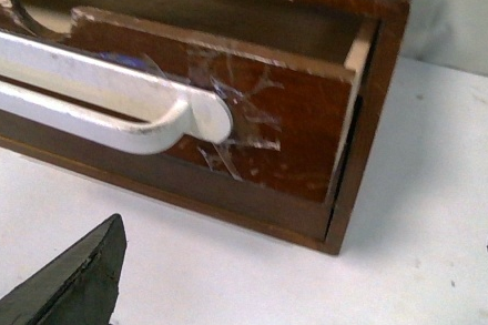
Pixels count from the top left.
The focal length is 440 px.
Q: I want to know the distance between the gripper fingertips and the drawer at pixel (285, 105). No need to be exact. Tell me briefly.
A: About 108 millimeters from the drawer at pixel (285, 105).
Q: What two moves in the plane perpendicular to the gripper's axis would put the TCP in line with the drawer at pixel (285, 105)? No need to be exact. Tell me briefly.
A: It's 2 millimeters right and 24 millimeters down.
